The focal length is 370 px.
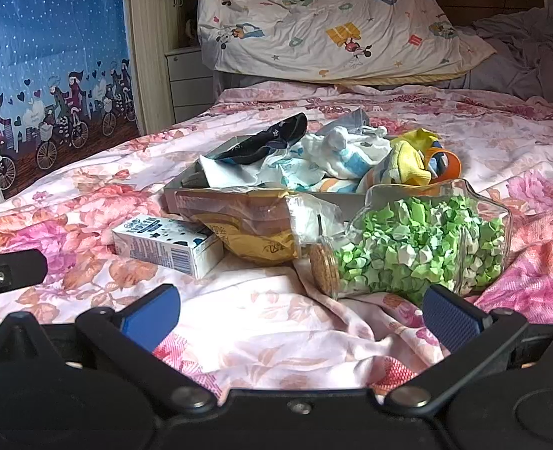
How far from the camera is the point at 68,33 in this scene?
1105 mm

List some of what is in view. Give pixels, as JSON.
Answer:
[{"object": "orange ring", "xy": [452, 159]}]

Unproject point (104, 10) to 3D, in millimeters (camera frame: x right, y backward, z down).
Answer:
(-753, -1264, -890)

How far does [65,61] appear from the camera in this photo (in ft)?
3.67

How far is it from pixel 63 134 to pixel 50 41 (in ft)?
1.14

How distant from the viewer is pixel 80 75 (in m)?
1.22

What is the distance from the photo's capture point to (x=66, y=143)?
1.19 meters

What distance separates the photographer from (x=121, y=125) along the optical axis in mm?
1514

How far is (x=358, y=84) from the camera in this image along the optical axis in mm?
1211

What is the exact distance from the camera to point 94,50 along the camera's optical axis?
4.154ft

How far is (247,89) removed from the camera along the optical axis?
127.1cm

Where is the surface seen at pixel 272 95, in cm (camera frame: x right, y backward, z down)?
(-2.1, -125.8, -45.5)
